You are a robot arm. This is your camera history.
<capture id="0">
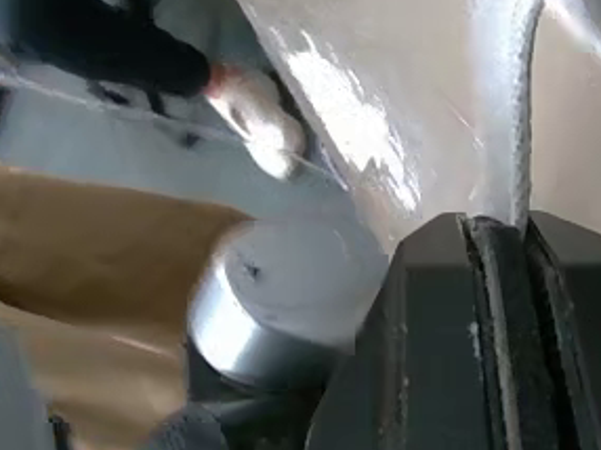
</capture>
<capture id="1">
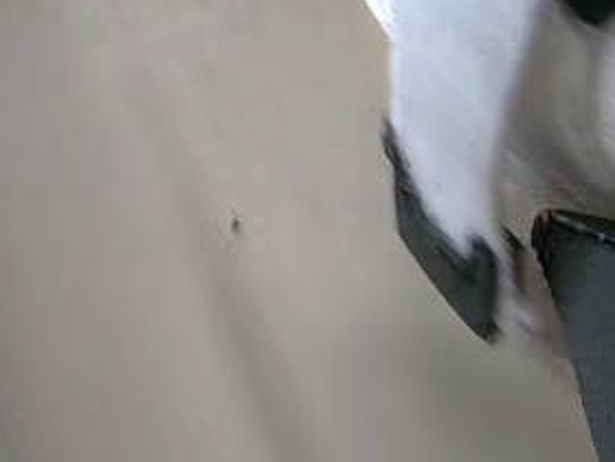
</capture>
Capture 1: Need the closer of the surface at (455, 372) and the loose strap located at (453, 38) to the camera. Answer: the loose strap located at (453, 38)
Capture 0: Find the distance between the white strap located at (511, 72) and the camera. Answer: 8.0 centimetres
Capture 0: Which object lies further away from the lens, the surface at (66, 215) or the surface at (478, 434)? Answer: the surface at (66, 215)
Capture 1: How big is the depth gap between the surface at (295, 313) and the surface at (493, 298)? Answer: 3.1 centimetres
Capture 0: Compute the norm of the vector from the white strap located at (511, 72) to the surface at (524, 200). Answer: 1.4 centimetres
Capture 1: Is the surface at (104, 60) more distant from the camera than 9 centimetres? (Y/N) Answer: Y
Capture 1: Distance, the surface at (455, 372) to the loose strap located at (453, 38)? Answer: 5.5 centimetres
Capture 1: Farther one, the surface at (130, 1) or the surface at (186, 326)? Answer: the surface at (130, 1)
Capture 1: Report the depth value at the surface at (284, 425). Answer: 13.4 centimetres
